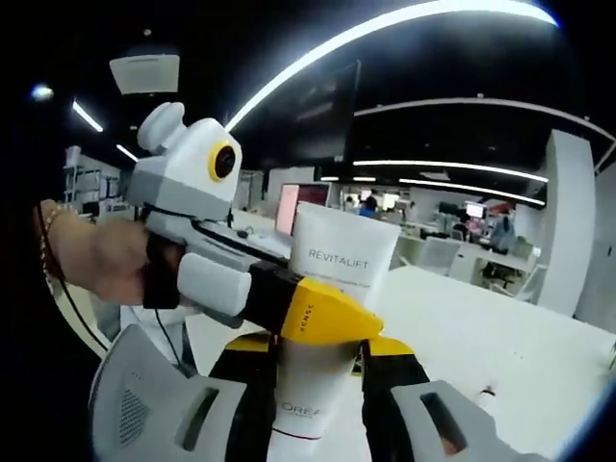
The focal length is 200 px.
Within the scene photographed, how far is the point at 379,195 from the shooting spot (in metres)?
5.632

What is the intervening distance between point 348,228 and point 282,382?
3.60 inches

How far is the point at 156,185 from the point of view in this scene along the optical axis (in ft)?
0.258

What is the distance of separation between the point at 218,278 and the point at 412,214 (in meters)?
6.255

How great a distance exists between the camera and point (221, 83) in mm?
2035

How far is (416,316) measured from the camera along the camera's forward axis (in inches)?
22.38

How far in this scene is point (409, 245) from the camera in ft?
8.313

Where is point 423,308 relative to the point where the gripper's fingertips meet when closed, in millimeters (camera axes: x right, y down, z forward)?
(352, 185, 492)

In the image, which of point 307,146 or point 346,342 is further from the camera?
point 307,146

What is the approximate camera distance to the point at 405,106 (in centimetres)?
237.6

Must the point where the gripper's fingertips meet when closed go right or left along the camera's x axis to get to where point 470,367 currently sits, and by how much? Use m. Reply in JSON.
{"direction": "right", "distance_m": 0.345}

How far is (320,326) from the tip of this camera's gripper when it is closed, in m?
0.050

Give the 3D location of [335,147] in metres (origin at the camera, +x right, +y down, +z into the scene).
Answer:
(0.044, -0.255, 0.520)

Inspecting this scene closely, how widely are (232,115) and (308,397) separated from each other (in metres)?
4.155

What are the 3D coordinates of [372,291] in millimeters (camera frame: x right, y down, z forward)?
(26, 25, 93)

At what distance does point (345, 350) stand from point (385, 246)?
0.057 m

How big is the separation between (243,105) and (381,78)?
2.210 meters

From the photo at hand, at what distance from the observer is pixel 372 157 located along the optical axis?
5168 mm

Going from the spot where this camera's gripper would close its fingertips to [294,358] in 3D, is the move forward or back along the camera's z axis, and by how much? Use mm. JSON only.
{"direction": "back", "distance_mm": 38}

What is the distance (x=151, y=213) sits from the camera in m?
0.081

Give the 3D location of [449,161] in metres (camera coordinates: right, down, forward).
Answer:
(3.299, -1.993, 4.095)

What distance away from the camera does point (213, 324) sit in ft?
1.388

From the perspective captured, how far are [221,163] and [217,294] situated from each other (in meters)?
0.086

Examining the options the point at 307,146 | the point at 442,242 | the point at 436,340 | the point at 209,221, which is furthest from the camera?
the point at 442,242

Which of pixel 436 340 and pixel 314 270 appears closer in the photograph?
pixel 314 270

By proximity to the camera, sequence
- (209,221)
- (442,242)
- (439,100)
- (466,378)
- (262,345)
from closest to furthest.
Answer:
(262,345), (209,221), (466,378), (442,242), (439,100)

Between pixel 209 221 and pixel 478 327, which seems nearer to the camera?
pixel 209 221
